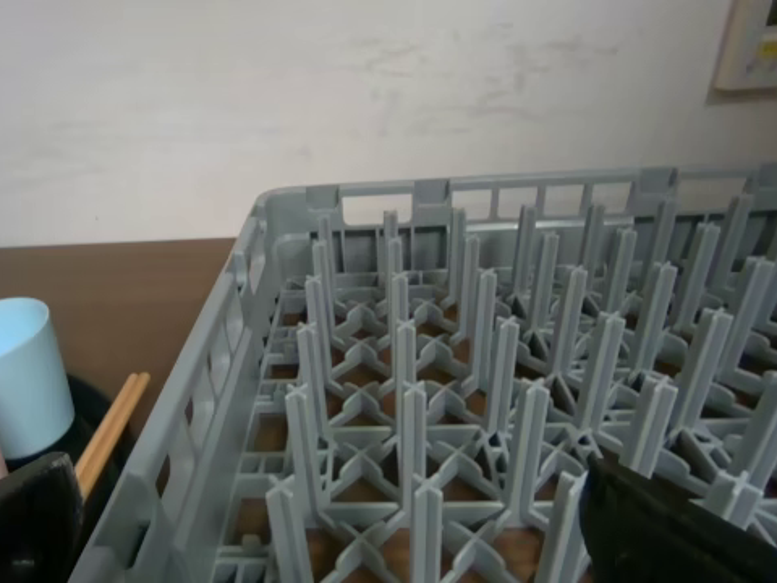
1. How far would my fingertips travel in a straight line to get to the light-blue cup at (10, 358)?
27.5 cm
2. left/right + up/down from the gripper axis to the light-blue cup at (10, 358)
18.4 cm to the left, then 9.0 cm down
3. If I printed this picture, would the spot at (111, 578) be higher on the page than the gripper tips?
no
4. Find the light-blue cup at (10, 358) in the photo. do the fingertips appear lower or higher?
lower
